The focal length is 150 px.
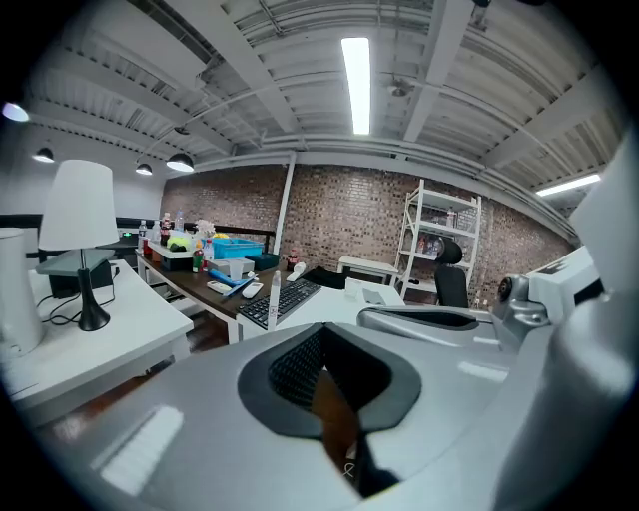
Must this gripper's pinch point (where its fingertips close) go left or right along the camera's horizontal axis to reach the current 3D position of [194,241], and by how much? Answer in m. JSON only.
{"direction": "left", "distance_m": 0.737}

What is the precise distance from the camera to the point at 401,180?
2262mm

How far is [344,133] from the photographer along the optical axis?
85.97 inches

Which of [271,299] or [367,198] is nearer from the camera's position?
[271,299]

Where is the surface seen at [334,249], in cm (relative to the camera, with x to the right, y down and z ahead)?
(24.8, -5.4, 257.5)

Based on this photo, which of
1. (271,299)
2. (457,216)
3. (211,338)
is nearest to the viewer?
(271,299)

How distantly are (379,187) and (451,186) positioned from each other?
136.6cm

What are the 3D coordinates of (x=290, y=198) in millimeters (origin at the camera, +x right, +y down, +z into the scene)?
(-571, -1014, 2698)

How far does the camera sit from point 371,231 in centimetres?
242.9

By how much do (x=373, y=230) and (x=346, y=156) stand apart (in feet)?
4.654

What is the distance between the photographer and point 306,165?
102.29 inches

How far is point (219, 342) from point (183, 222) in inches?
40.51

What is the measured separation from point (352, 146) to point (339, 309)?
8.215 feet

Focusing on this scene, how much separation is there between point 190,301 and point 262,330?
5.473ft

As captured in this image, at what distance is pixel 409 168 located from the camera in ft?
7.209

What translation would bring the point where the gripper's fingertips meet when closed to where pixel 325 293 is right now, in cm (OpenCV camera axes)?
(1.8, 14.7, 59.4)

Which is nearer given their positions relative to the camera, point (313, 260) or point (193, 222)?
point (313, 260)

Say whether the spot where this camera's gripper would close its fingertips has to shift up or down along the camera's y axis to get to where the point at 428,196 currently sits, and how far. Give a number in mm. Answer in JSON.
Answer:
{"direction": "up", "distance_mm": 800}

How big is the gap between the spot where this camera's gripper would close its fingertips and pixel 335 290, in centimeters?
67.5

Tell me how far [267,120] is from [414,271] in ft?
12.109

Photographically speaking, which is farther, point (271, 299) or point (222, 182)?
point (222, 182)

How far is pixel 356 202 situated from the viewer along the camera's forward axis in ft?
8.037

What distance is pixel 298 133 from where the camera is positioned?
2.227 m

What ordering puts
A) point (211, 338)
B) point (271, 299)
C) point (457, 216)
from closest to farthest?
point (271, 299) < point (211, 338) < point (457, 216)

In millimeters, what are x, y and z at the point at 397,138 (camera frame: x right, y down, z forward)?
(1315, -1943, 2032)

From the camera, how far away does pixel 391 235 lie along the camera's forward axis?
2366 millimetres

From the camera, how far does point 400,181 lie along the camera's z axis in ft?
7.443
